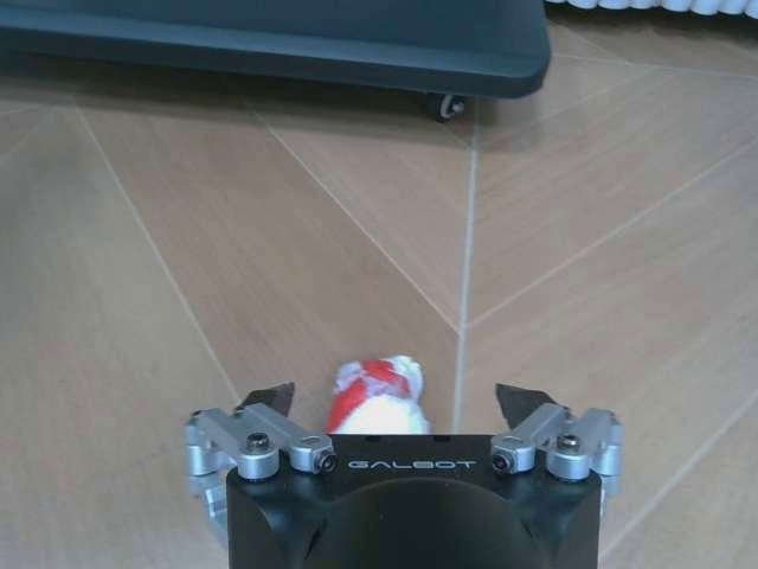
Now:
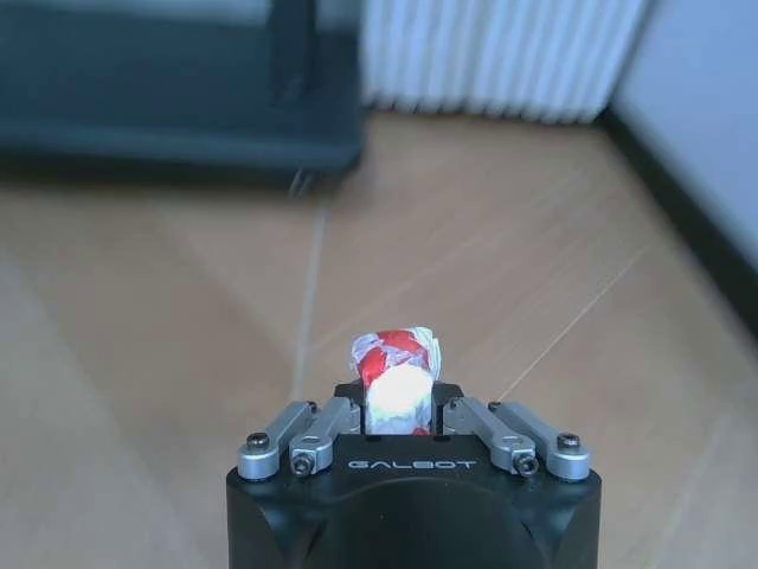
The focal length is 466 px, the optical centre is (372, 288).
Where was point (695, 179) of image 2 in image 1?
out of view
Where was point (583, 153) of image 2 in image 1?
out of view
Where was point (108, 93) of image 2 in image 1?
out of view
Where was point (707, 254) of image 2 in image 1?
out of view
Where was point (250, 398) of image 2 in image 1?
hidden
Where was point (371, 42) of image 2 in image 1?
out of view
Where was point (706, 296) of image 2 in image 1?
out of view
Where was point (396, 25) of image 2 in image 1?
out of view
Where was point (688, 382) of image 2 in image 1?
out of view
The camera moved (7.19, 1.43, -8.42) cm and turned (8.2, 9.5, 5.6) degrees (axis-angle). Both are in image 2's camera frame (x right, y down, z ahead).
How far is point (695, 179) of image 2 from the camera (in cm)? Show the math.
Same point in image 1: out of view, so can't triangulate
Estimated depth ≈ 58.6 cm
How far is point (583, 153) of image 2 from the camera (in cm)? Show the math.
Same point in image 1: out of view, so can't triangulate
Estimated depth ≈ 72.5 cm
